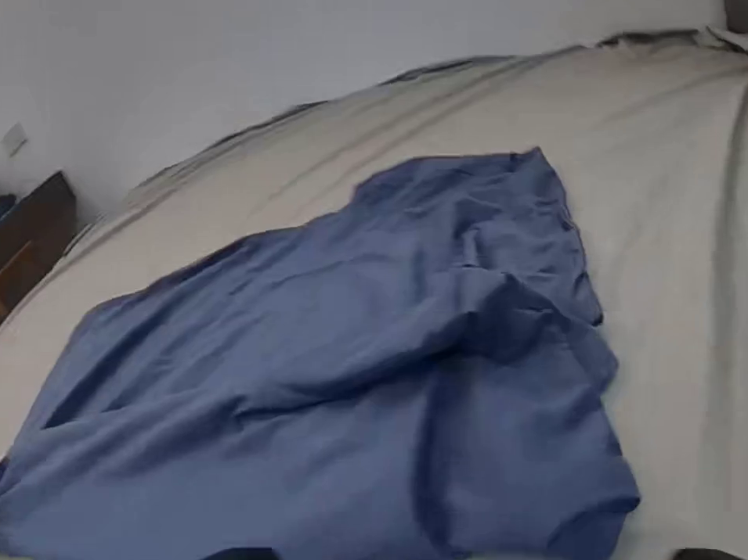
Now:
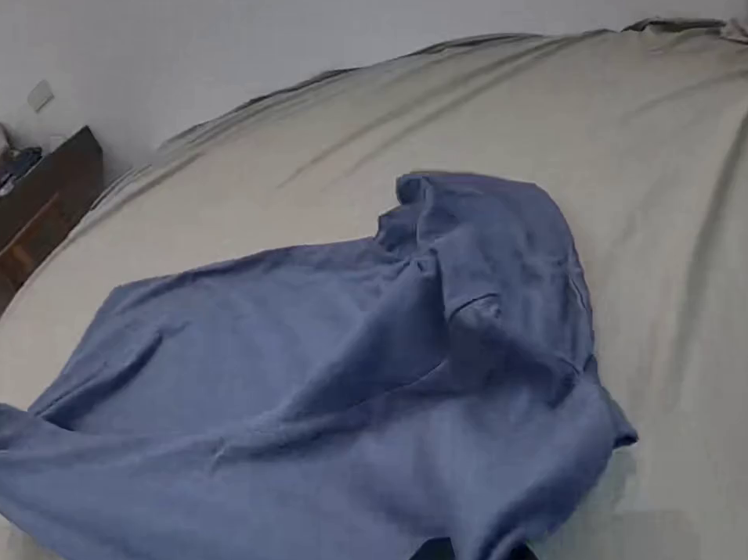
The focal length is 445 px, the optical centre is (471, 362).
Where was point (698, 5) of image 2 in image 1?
[669, 15]
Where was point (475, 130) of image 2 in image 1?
[455, 143]
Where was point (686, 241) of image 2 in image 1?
[703, 231]
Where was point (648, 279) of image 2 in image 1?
[669, 274]
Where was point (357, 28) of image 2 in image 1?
[328, 59]
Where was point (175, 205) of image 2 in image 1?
[144, 243]
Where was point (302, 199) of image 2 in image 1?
[272, 225]
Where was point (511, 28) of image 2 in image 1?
[483, 51]
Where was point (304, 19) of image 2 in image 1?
[274, 53]
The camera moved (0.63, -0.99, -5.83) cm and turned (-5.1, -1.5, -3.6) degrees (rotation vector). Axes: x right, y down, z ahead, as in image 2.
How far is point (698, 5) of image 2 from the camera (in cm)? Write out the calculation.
In image 1: (669, 15)
Lens distortion: too large to triangulate
Depth ≈ 82.6 cm
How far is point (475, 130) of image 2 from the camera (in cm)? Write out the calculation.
In image 1: (455, 143)
Lens distortion: too large to triangulate
Depth ≈ 56.6 cm
